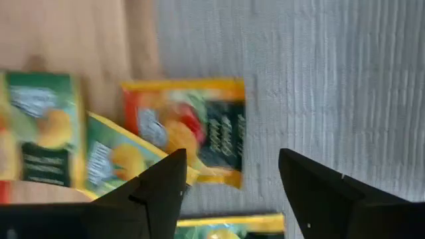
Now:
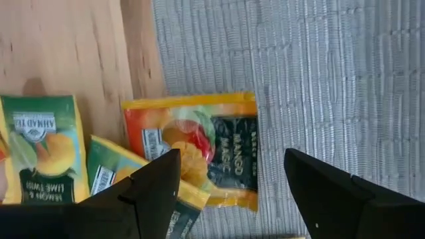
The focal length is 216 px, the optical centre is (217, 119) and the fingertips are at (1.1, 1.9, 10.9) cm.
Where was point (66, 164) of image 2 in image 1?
[64, 139]
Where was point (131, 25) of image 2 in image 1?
[133, 12]
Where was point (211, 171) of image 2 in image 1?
[201, 151]
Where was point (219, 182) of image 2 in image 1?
[208, 161]
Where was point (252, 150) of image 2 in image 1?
[239, 133]
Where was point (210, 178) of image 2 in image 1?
[200, 158]
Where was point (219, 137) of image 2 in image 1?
[210, 120]
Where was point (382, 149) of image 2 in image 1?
[356, 138]
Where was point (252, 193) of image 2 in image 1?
[237, 173]
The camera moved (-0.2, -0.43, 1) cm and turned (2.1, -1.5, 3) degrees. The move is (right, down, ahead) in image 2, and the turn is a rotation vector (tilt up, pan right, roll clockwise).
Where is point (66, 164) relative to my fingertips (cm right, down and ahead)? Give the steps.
Match in image 1: (64, 139)
Lens distortion: small
With the camera's turn undone = (64, 139) rotated by (-2.1, 1.5, -3) degrees = (73, 154)
Shift in y = 154 - 164 = -10 px
Pixels from centre = 154 - 119 = 35 px
Depth = (focal length × move down - pixels from centre × move ahead) / shift = (216 × (-0.43) - 35 × 1) / (-10) = (-92.88 - 35) / (-10) = -127.88 / (-10) = 12.8 cm
Right of the camera ≈ -9.1 cm
Down from the camera ≈ 2.7 cm
Offset = (right, down, depth) - fingertips = (-9.1, 2.7, 12.8) - (1.1, 1.9, 10.9) = (-10.2, 0.8, 1.9) cm
Is that point where the fingertips would close? no
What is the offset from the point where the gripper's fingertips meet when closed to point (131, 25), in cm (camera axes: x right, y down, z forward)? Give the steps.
Match in image 1: (133, 12)
Lens distortion: small
With the camera's turn undone = (133, 12) rotated by (-2.1, 1.5, -3) degrees = (136, 27)
Shift in x = 136 - 131 = 5 px, too small to triangulate
Depth by eye ≈ 11.8 cm
Right of the camera = (x - centre x) × depth / focal length = (131 - 217) × 11.8 / 216 = -4.7 cm
Down from the camera = (y - centre y) × depth / focal length = (25 - 119) × 11.8 / 216 = -5.1 cm
Offset = (right, down, depth) - fingertips = (-4.7, -5.1, 11.8) - (1.1, 1.9, 10.9) = (-5.8, -7.0, 0.9) cm
Is that point where the fingertips would close? no
